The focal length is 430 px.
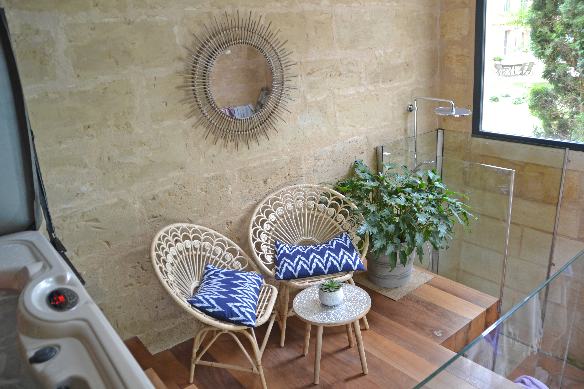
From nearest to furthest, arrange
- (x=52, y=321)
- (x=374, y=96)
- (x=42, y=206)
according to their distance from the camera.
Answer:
(x=52, y=321) → (x=42, y=206) → (x=374, y=96)

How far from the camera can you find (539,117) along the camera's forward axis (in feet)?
9.77

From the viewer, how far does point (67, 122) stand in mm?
1968

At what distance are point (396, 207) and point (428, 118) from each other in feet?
4.09

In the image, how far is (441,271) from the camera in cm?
307

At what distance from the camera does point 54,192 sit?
78.0 inches

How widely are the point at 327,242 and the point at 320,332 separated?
2.08 feet

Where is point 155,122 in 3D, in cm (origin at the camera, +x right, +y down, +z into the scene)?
(-70, -37, 222)

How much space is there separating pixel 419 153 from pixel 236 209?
1.38m

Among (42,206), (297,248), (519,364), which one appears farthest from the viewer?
(297,248)

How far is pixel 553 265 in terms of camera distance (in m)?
2.89

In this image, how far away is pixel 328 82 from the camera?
2865mm

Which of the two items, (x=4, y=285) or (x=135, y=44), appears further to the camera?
(x=135, y=44)

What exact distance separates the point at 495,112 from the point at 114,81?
265 centimetres

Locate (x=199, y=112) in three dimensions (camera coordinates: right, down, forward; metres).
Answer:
(-0.50, -0.45, 2.34)

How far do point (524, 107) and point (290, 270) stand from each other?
2.04 meters

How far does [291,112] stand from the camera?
2729 mm

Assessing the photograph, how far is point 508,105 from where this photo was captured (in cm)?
315

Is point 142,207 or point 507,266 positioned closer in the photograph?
point 142,207

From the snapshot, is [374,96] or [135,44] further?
[374,96]

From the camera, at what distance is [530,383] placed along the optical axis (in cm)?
129

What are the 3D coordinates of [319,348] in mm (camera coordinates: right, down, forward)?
(134, 754, 2121)

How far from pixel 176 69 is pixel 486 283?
234cm
